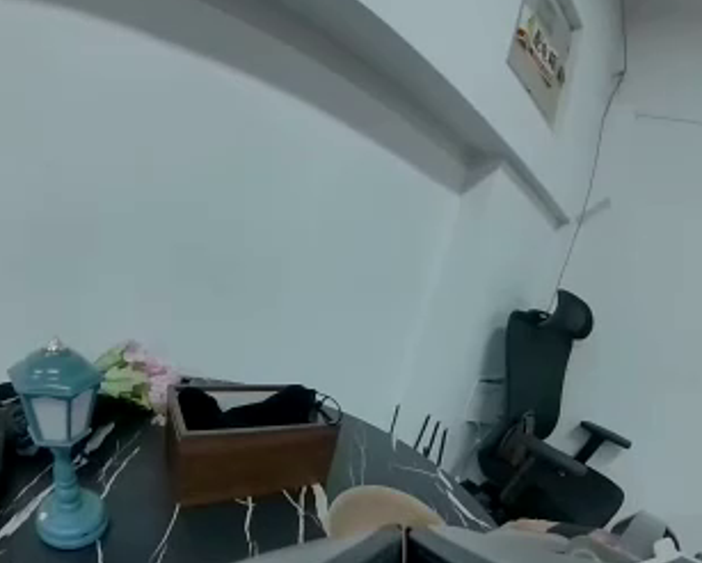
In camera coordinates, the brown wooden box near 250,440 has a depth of 351mm.
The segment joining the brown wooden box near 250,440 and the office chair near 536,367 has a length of 1208mm.
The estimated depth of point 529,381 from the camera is 1179mm.
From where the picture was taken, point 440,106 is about 869mm away.
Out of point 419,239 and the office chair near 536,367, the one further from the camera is the office chair near 536,367.
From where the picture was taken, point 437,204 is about 1037mm away.
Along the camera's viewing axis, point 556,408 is 1260mm out.
